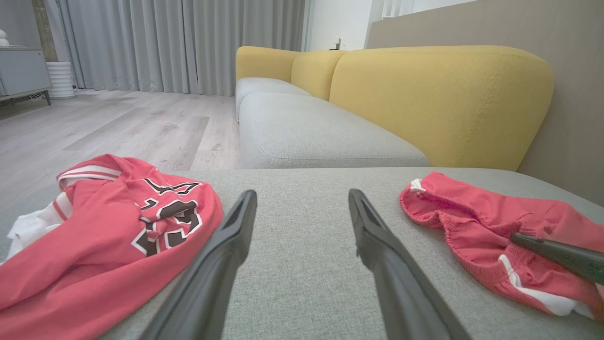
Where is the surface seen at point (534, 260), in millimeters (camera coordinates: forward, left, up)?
(225, -237, -82)

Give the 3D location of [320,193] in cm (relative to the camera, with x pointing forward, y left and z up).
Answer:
(34.5, -2.6, -1.9)

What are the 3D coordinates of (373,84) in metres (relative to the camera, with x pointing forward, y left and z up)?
(1.108, -0.342, 0.465)

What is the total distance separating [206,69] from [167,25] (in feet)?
2.156

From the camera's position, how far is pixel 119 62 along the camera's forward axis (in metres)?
2.833

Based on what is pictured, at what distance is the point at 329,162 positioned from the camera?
629 millimetres

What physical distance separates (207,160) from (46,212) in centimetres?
112.7

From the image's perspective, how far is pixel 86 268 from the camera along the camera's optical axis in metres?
0.165

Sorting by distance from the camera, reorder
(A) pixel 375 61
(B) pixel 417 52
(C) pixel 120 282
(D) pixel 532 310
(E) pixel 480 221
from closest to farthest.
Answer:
(C) pixel 120 282 → (D) pixel 532 310 → (E) pixel 480 221 → (B) pixel 417 52 → (A) pixel 375 61

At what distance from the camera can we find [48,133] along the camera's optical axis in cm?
141.4

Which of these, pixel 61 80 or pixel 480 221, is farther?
pixel 61 80

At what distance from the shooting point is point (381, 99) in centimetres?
105.4

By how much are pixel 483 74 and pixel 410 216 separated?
23.99 inches

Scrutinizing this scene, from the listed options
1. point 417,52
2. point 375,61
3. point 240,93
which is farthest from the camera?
point 240,93

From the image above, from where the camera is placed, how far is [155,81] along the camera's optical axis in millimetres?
3052

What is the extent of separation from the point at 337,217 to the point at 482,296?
160 mm

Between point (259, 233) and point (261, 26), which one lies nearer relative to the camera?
point (259, 233)

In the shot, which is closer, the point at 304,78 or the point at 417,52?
the point at 417,52

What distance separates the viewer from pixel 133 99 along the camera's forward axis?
2.534m

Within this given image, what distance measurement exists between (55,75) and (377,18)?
3.007 metres

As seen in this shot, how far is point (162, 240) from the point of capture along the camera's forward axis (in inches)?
8.07

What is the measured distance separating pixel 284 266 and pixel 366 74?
1195mm

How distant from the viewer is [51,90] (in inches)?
83.53
